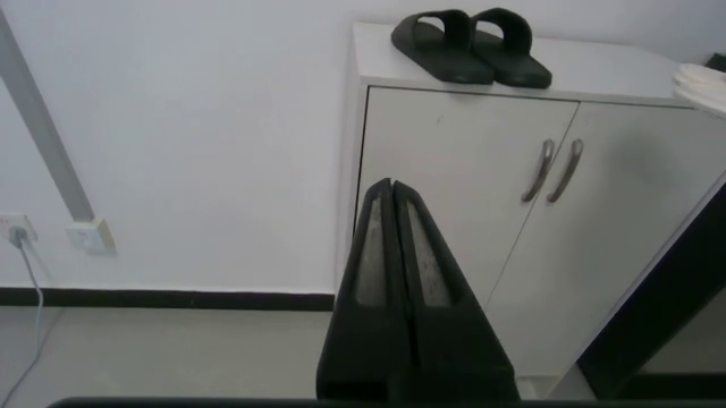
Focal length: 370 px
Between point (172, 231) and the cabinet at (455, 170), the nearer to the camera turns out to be the cabinet at (455, 170).
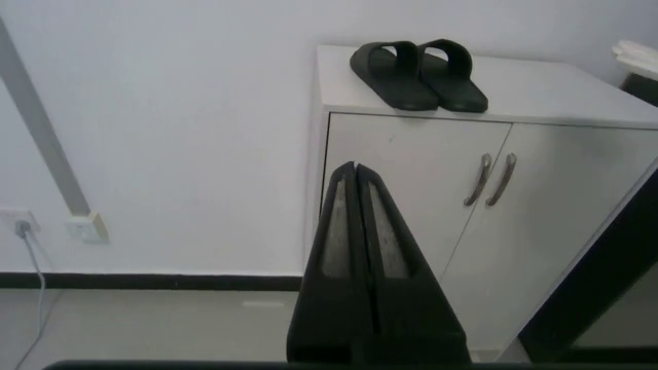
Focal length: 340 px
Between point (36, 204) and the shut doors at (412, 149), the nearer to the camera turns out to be the shut doors at (412, 149).
